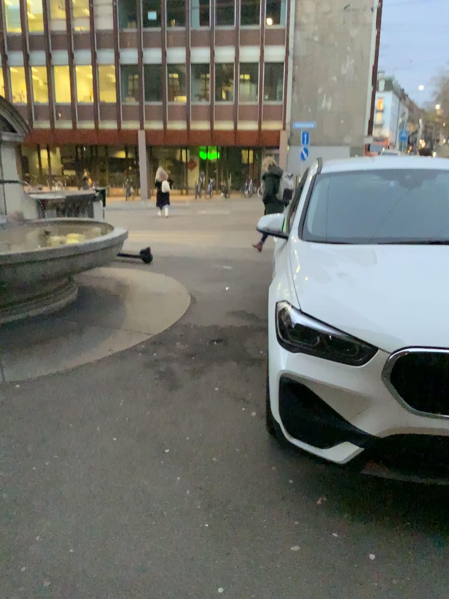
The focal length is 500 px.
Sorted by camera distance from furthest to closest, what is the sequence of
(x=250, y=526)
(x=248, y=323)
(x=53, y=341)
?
1. (x=248, y=323)
2. (x=53, y=341)
3. (x=250, y=526)

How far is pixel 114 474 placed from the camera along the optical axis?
7.98 feet

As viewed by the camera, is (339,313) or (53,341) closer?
(339,313)

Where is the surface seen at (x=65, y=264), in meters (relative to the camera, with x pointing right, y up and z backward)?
(-1.44, 0.26, -4.54)

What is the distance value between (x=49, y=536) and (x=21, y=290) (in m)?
2.77

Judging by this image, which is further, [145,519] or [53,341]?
[53,341]

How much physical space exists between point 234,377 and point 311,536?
162 cm

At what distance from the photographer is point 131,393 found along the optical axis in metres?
3.33

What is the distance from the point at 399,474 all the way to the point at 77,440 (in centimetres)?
168

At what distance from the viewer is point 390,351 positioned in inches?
78.8

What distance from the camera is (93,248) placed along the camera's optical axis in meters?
4.79

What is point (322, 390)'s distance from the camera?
2129 millimetres

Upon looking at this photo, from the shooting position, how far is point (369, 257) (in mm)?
2674

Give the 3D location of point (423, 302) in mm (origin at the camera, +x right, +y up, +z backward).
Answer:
(861, -38, -2150)

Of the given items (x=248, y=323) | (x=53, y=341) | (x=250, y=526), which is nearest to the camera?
(x=250, y=526)

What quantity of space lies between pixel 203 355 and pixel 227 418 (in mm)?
1032

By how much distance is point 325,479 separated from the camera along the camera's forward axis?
7.85 feet

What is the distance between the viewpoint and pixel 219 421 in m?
2.97

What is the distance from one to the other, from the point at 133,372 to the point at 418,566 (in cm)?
231

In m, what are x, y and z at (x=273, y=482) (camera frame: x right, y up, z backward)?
(0.24, -0.90, -2.38)

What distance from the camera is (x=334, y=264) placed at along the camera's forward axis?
2.62 m

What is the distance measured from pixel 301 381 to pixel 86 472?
1157mm
